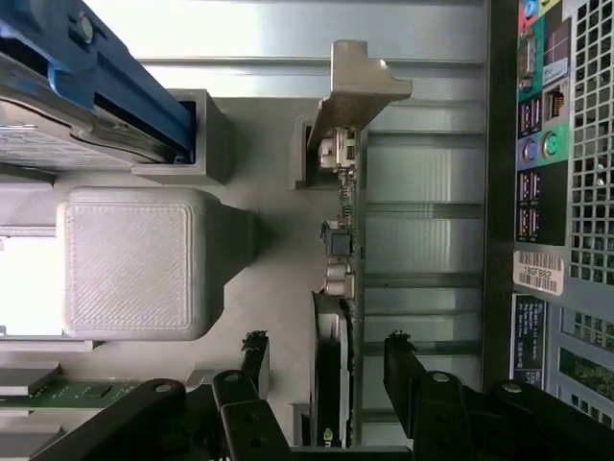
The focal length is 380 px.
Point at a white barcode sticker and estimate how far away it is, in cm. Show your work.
Pixel: (538, 271)
Endpoints: (536, 289), (541, 254)
Size in the image = √((541 - 536)² + (289 - 254)²) = 35 px
Actual size ≈ 1.7 cm
Depth = focal length · actual size / size in the image = 380 · 1.7 / 35 = 18.5 cm
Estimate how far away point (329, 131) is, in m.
0.13
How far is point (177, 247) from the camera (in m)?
0.07
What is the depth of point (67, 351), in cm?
20.7
